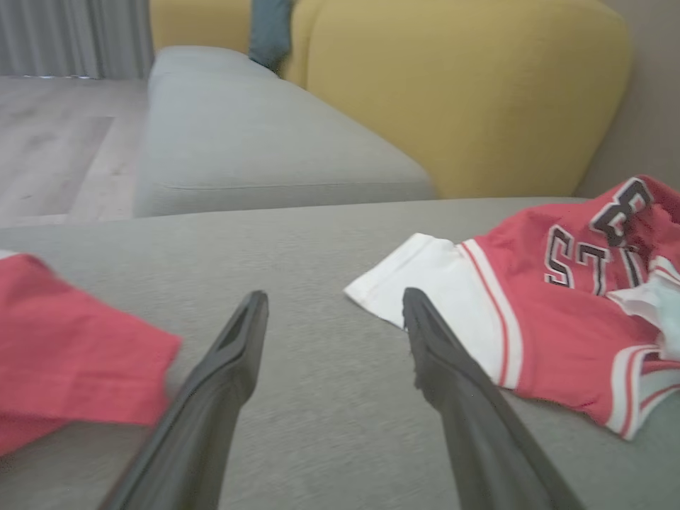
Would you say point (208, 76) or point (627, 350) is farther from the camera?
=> point (208, 76)
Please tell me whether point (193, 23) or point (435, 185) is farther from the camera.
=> point (193, 23)
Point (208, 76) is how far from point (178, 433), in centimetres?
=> approx. 143.6 cm
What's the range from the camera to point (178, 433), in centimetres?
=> approx. 5.9 cm
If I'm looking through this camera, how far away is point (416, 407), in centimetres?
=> approx. 20.2 cm
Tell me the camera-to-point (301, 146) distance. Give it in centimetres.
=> approx. 66.5 cm
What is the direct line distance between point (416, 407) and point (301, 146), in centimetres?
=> approx. 56.3 cm
